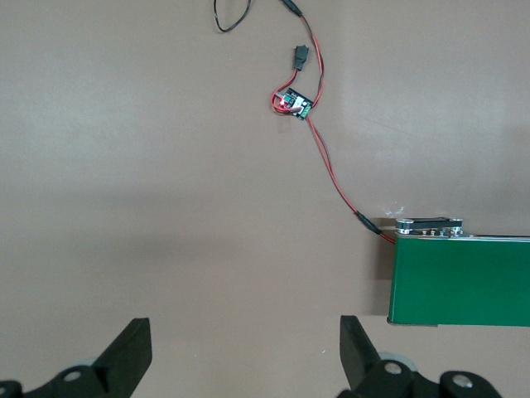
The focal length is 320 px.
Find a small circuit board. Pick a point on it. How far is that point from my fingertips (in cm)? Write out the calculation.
Where the fingertips would meet: pixel (247, 324), depth ≈ 16.4 cm
Small circuit board: pixel (293, 99), depth ≈ 54.0 cm
Ahead = object depth - fingertip depth = 54.0 - 16.4 = 37.6 cm
Right of the fingertips ≈ 5.4 cm
Down from the fingertips ≈ -23.5 cm
Total distance = √(ahead² + right² + down²) = √(37.6² + 5.4² + (-23.5)²) = 44.7 cm
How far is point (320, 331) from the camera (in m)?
0.62
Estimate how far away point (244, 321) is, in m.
0.61
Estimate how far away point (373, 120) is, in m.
0.55
